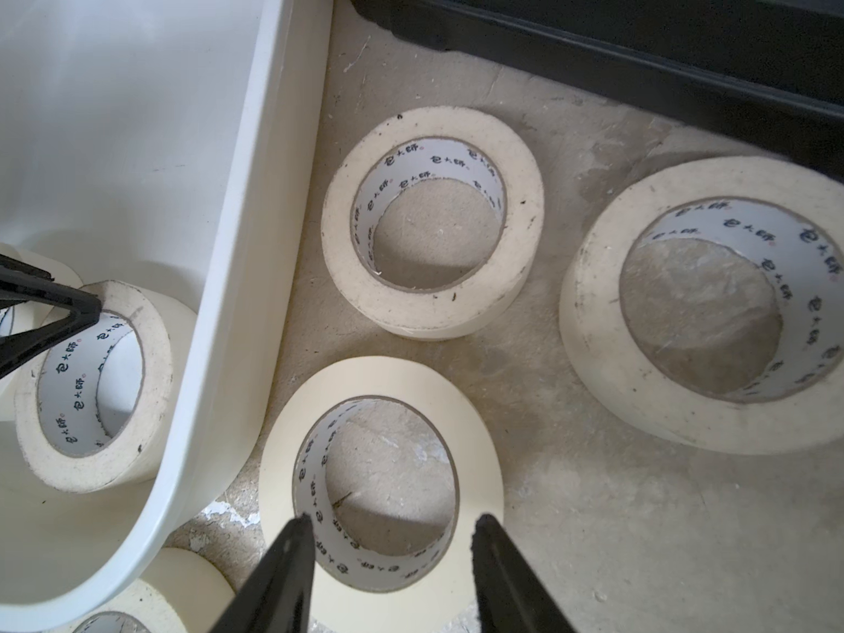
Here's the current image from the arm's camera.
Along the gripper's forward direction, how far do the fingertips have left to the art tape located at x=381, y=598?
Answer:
Around 3.3 centimeters.
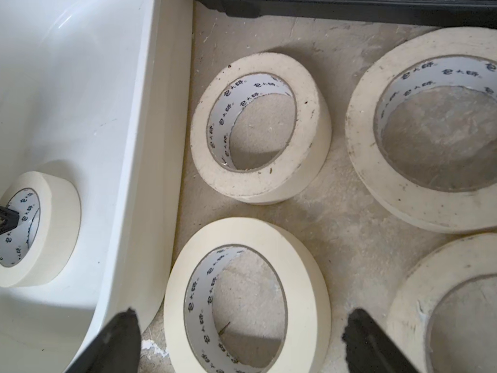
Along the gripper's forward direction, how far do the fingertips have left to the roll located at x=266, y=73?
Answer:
Around 20.0 centimeters.
